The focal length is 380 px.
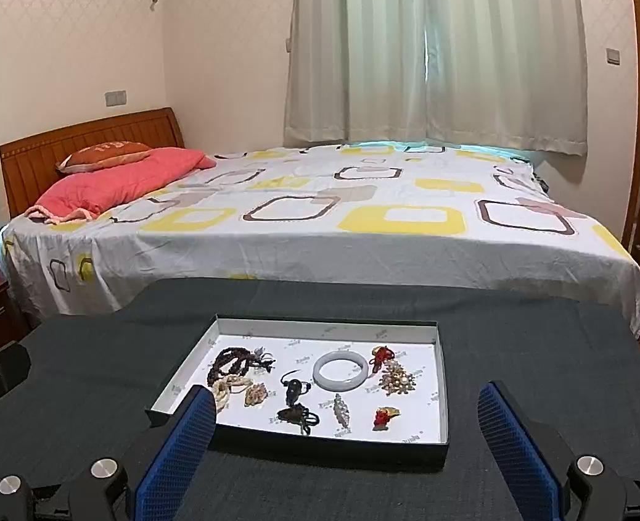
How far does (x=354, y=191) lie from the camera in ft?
3.472

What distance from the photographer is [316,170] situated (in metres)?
1.448

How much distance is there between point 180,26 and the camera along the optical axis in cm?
206.4

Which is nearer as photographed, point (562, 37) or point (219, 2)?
point (562, 37)

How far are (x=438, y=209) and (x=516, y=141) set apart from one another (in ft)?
4.087

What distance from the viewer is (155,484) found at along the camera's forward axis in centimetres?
6.9

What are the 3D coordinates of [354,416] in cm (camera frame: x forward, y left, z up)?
(39.1, -3.6, -17.1)

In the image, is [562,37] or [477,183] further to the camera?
[562,37]

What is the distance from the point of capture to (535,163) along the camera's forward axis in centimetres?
177.3

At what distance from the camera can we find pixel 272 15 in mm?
1917

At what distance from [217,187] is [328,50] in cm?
108.3

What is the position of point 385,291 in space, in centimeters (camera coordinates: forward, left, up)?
(67.0, -11.6, -5.4)

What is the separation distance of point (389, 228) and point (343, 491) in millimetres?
524

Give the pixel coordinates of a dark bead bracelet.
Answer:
(232, 360)

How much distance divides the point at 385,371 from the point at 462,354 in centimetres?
11.6

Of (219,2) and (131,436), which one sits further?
(219,2)

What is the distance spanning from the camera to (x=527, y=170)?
1.569 m

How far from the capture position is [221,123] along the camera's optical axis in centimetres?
226.9

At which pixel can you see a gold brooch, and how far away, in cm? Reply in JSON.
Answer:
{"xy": [398, 379], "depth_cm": 43.6}

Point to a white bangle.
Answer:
(340, 371)
